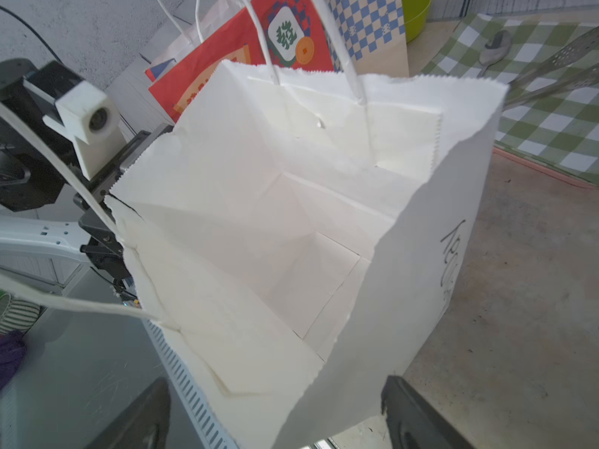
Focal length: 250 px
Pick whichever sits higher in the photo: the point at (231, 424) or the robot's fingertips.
the robot's fingertips
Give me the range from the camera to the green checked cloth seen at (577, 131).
approx. 29.7cm
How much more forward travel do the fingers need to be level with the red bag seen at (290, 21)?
approx. 29.0cm
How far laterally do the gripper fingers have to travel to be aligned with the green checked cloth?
right: 34.9cm
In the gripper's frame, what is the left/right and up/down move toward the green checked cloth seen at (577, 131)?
right: 34.9cm, up: 6.2cm
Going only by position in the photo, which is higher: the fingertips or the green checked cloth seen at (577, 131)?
the green checked cloth seen at (577, 131)
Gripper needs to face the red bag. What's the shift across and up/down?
right: 0.8cm, up: 16.6cm
